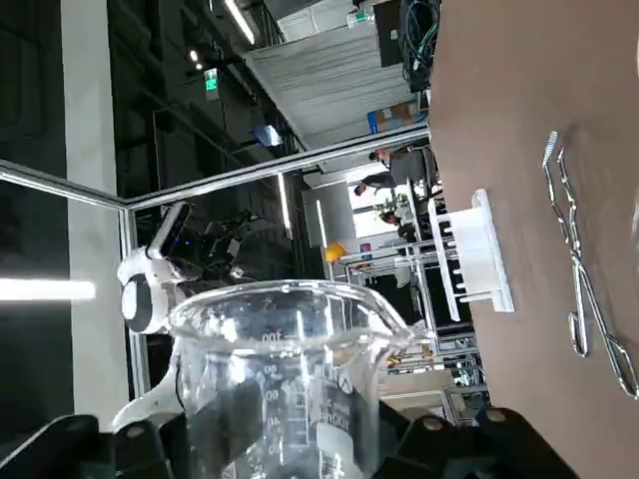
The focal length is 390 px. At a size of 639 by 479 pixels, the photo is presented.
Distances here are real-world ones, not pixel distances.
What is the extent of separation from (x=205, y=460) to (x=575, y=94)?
37.1 cm

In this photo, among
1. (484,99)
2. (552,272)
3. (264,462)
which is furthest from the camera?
(484,99)

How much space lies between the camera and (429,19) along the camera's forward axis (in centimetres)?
83.9

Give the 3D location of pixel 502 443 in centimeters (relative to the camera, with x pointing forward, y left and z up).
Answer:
(8.8, -4.2, -4.7)

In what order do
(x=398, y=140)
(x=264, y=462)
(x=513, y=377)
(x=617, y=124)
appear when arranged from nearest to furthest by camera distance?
(x=264, y=462) < (x=617, y=124) < (x=513, y=377) < (x=398, y=140)

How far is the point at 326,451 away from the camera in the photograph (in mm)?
95

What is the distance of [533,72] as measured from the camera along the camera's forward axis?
1.260 ft

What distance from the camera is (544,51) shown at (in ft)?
1.160

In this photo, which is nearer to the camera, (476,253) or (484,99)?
(484,99)

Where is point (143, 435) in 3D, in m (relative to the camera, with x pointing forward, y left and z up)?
(0.097, 0.045, -0.049)

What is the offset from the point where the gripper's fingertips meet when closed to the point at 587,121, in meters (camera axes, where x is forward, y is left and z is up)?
(0.148, -0.220, 0.150)

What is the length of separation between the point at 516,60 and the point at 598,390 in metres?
0.355

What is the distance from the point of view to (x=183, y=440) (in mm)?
96

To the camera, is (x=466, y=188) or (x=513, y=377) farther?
(x=466, y=188)

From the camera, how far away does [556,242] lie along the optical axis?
1.357ft

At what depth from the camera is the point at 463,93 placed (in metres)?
0.685

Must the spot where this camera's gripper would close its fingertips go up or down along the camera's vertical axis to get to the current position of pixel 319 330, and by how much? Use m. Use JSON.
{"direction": "up", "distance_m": 0.024}

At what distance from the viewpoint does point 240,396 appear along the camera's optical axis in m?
0.094

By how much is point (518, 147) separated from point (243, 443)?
0.486 m

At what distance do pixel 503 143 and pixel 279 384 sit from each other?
0.528 m

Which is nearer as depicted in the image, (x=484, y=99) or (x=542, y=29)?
(x=542, y=29)

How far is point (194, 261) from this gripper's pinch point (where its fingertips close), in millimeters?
377

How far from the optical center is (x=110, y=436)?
0.323ft

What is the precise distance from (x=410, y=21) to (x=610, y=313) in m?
0.768

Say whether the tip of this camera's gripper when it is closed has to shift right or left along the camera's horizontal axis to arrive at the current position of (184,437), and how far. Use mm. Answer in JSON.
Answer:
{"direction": "left", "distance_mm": 27}

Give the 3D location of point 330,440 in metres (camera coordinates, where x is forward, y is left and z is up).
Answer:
(0.096, -0.003, -0.050)

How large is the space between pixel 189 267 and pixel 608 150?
17.60 inches
